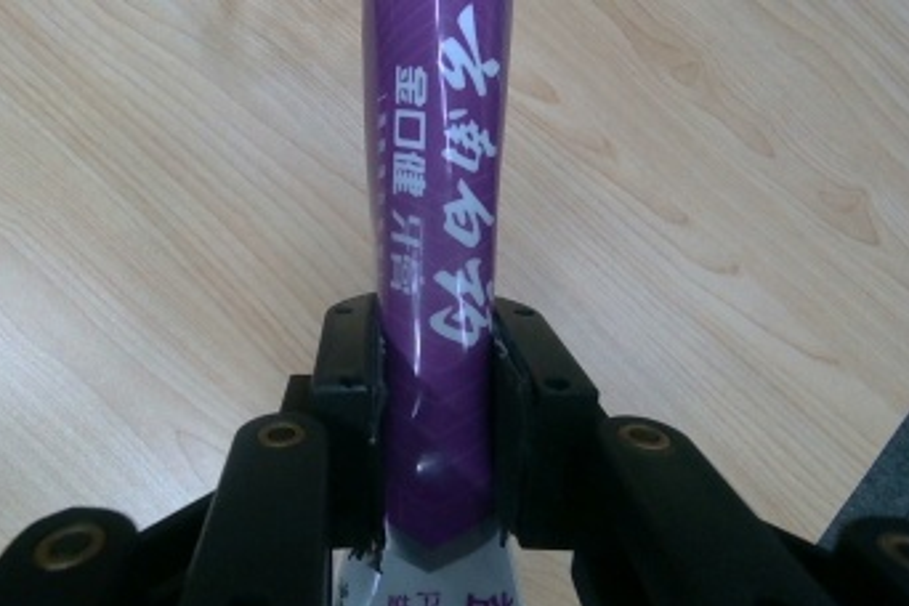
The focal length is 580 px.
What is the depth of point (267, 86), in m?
0.253
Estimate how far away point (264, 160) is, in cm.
24.9
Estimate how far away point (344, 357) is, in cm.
8.6
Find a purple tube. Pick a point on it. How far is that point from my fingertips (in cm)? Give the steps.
Where the fingertips would meet: at (416, 362), depth ≈ 11.2 cm
Purple tube: at (437, 41), depth ≈ 8.0 cm
Forward = object depth − fingertip depth = 8.0 − 11.2 = -3.2 cm
Right of the fingertips ≈ 0.0 cm
Down from the fingertips ≈ -4.7 cm
Distance = √(forward² + right² + down²) = √((-3.2)² + 0.0² + (-4.7)²) = 5.7 cm
